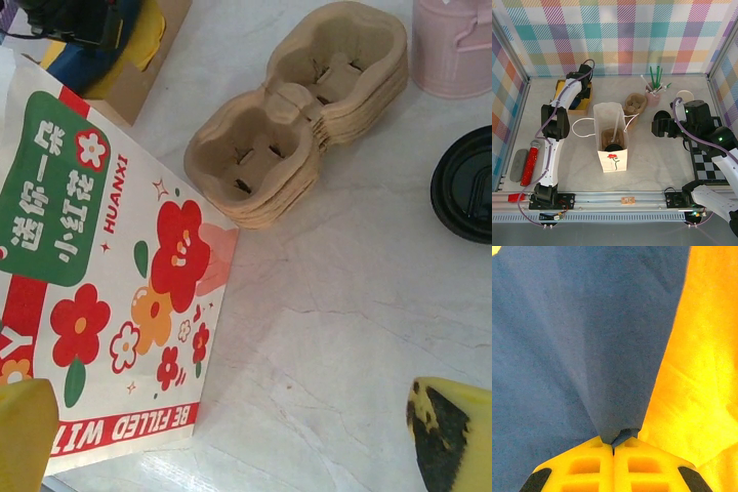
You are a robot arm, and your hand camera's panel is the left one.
How far is the bag at (57,267) from where the fingertips are? Reply in plain English.
The bag at (57,267) lies roughly 150 mm from the fingertips.
lateral delta fingertips to the pink pot at (466,41)
Reply in plain English.
To line the gripper up with the pink pot at (466,41), it needs to move 186 mm right.
Does the TCP fall short of the pink pot at (466,41) after 100 mm along its heading? Reply YES or NO.
YES
